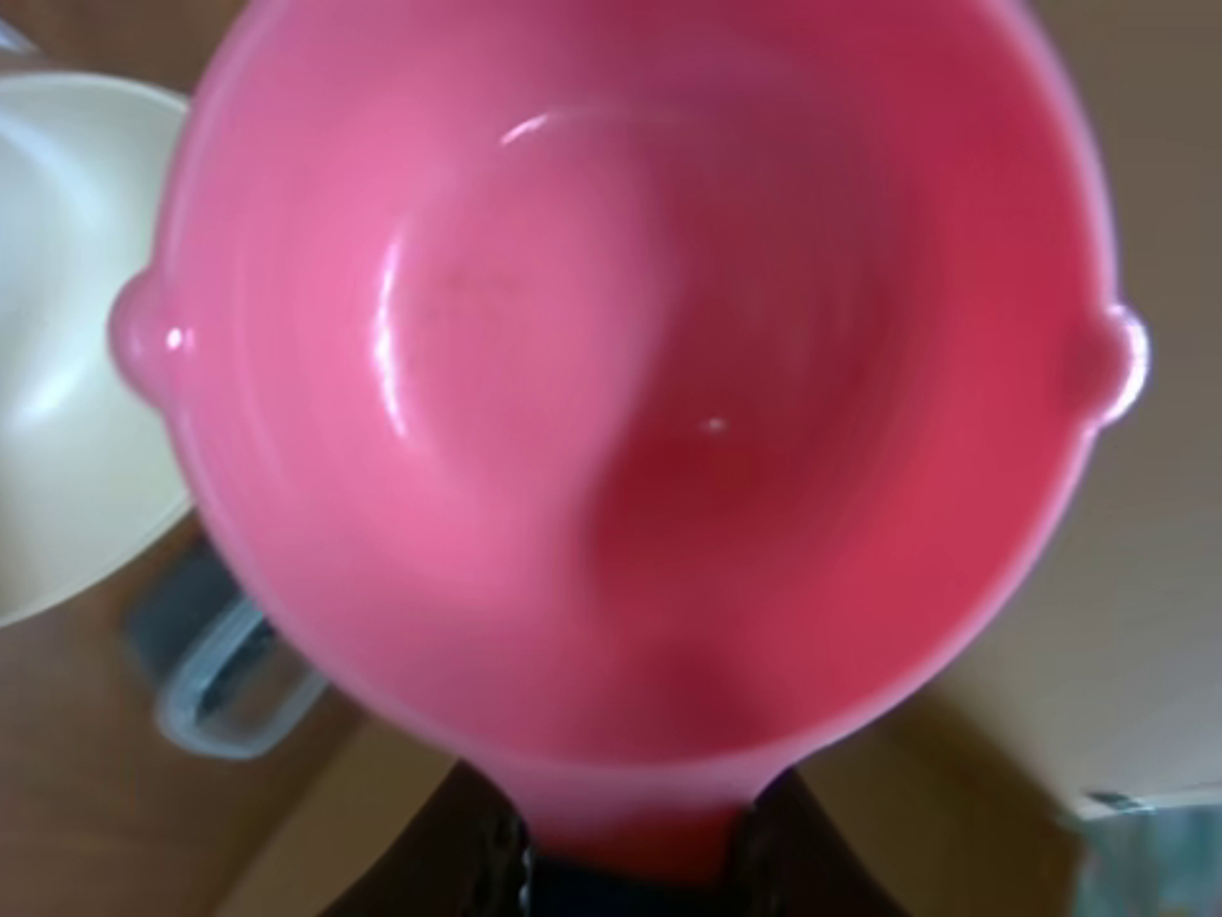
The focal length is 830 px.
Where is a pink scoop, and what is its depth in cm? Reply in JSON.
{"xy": [632, 347], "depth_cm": 9.7}
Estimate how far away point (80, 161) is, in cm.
24.7
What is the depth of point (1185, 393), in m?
0.420
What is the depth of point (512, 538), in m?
0.093
